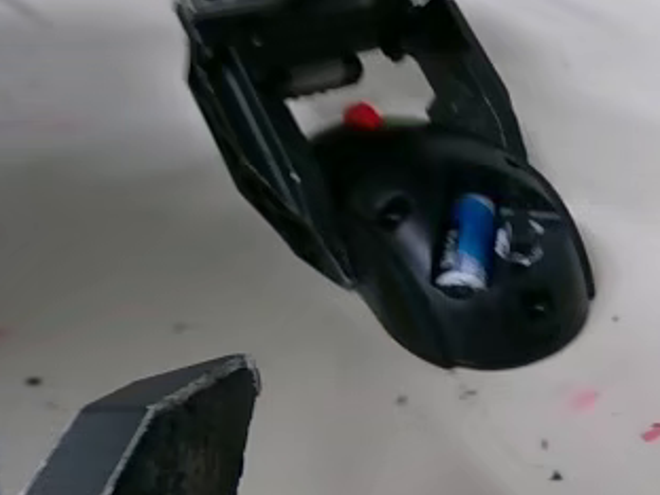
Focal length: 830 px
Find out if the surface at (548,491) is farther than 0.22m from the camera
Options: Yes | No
No
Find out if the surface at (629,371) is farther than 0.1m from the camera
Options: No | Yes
Yes
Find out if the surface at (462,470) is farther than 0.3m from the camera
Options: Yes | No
No
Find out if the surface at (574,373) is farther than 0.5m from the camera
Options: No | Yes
No
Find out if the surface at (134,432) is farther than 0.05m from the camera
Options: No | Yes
Yes
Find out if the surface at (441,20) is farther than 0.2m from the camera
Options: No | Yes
Yes
